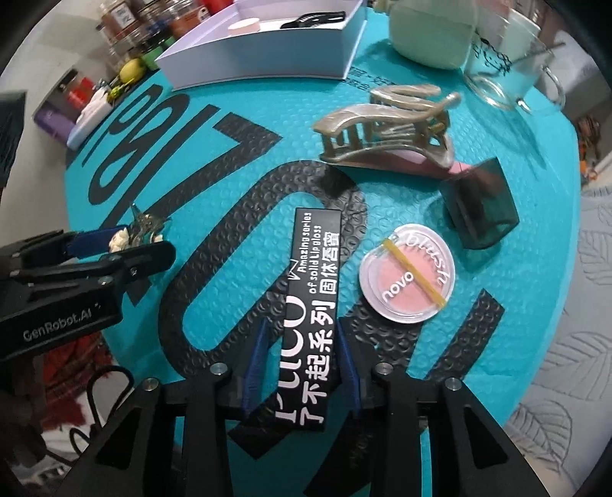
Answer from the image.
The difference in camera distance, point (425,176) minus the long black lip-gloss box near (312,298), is 2cm.
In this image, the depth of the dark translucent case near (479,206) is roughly 10cm.
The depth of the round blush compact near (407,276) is 12cm.
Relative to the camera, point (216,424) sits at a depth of 5cm.
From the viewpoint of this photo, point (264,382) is 12cm away.
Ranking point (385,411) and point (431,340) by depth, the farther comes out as point (431,340).
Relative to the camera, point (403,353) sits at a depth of 12cm.
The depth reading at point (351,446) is 10cm.
